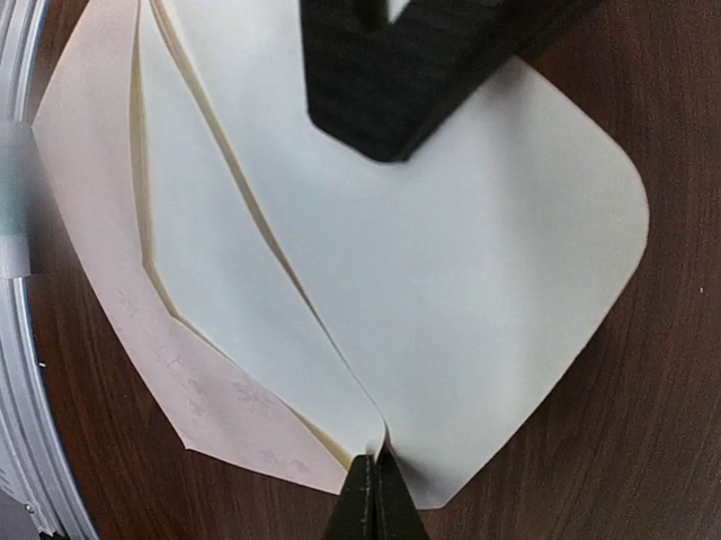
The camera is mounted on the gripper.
Find the distance between the spot at pixel [94, 156] and the camera.
Answer:
~5.3 in
How far do you reckon the spot at pixel [607, 429] is from the spot at pixel [662, 239]?
Answer:
~3.3 in
Estimate the camera's range to the spot at pixel [682, 131].
Answer:
~4.5 in
Could you estimate how far the spot at pixel [590, 365] is from the camera?
Answer:
~5.2 in
I'd like the distance from the camera to the spot at pixel [544, 417].
Answer:
~5.4 in
is the spot at pixel [662, 239] further away than 3 in from cam
Answer:
yes
